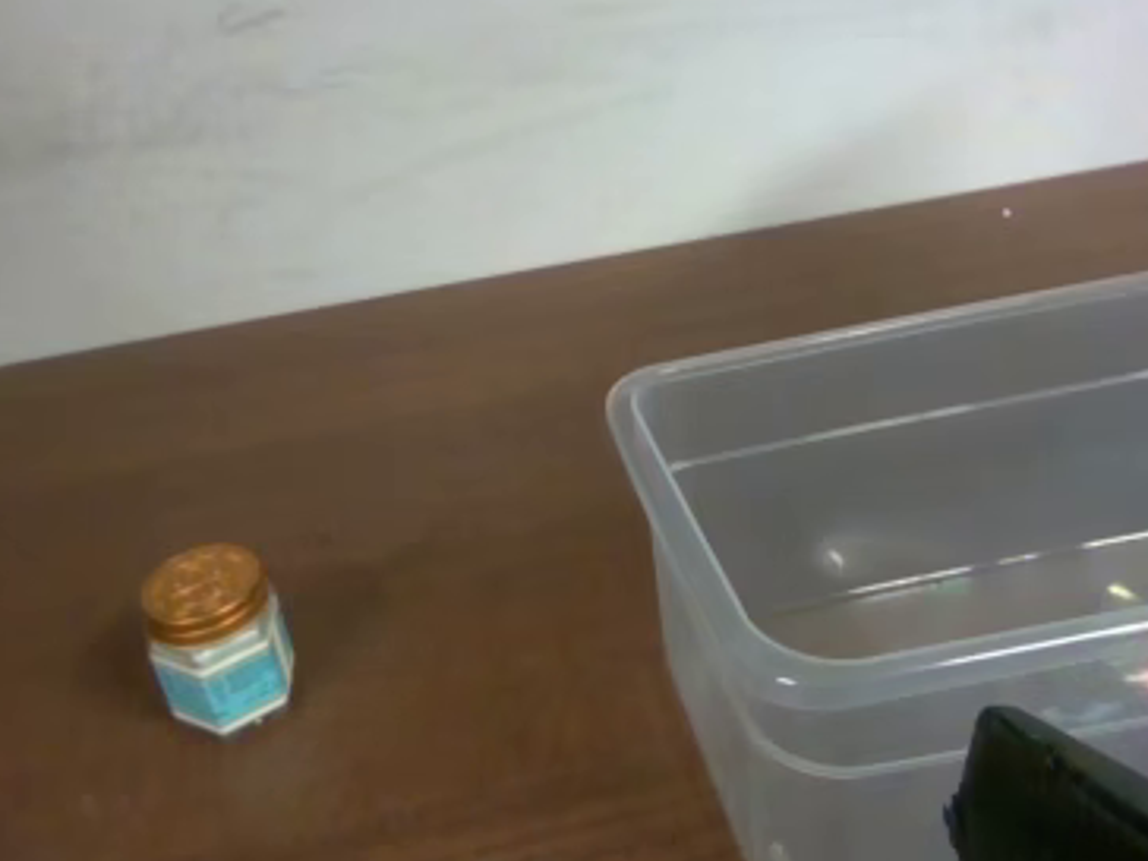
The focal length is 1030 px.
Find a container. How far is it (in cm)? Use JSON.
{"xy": [1032, 503], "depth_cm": 33.8}
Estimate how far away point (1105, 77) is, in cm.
61.3
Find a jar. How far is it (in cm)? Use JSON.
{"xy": [222, 654], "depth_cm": 31.5}
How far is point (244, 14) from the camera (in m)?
0.540
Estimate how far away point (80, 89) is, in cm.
54.7
